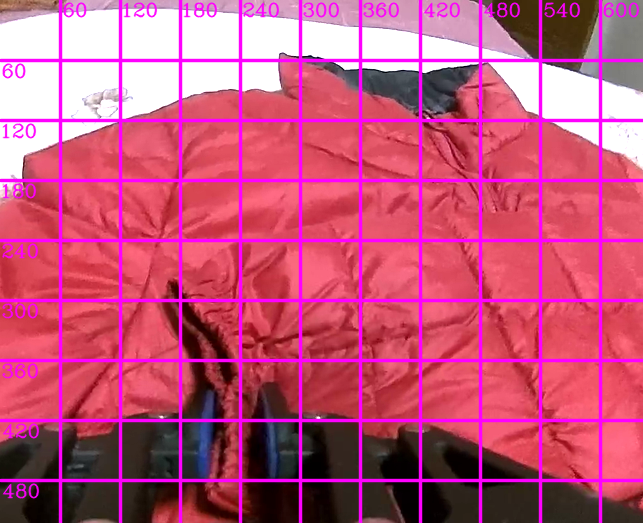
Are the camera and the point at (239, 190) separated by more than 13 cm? yep
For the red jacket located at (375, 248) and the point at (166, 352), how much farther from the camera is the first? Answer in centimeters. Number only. 5
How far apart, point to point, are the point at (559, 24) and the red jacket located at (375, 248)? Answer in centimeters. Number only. 321
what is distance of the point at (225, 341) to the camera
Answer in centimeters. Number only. 14
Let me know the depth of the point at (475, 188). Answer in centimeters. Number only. 25
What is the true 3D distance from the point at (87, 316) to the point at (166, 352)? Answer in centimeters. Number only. 3
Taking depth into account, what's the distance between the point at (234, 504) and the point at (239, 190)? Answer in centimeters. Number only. 12
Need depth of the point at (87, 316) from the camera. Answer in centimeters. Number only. 14
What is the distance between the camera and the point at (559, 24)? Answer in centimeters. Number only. 251
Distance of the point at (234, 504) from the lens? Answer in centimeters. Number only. 11
